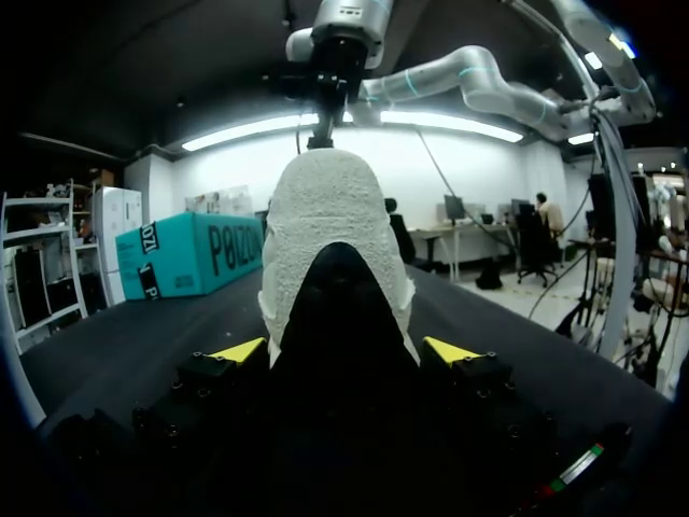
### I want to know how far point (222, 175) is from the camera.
I'd say 305 cm.

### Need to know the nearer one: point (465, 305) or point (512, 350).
It looks like point (512, 350) is nearer.

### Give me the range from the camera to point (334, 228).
Depth: 8 cm.

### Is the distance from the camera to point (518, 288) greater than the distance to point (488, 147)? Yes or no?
no

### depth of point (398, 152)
Close to 322 cm.

